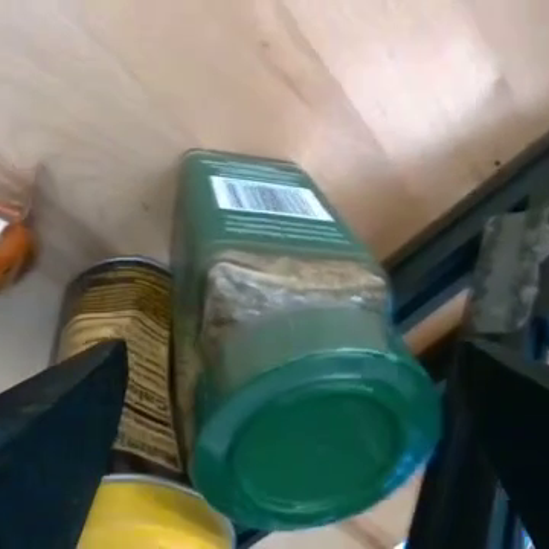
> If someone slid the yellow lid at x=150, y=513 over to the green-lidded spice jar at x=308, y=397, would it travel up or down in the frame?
up
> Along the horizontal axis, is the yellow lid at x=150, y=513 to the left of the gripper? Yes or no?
yes
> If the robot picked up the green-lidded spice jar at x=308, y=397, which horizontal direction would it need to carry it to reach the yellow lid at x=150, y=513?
left
